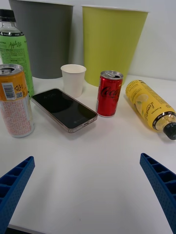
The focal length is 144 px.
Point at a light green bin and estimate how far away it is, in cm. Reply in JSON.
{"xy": [111, 43], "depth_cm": 41.2}
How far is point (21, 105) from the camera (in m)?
0.248
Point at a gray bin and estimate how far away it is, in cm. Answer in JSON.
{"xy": [42, 38], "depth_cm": 43.7}
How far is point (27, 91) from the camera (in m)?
0.250
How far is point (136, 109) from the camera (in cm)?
41.0
